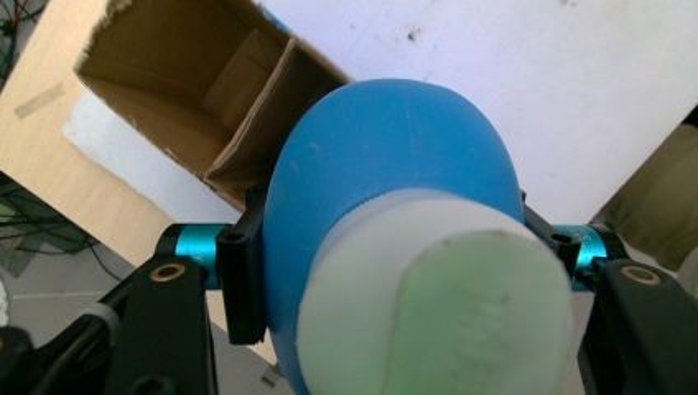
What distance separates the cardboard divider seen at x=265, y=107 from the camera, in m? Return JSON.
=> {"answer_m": 0.217}
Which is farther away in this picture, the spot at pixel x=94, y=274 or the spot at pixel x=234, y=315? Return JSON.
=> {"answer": "spot at pixel x=94, y=274"}
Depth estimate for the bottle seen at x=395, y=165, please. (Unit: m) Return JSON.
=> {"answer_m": 0.078}
